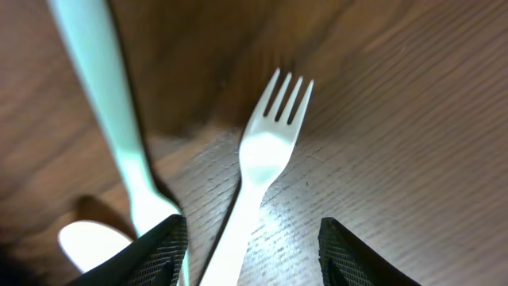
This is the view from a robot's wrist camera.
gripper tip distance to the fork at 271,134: 5.4 cm.
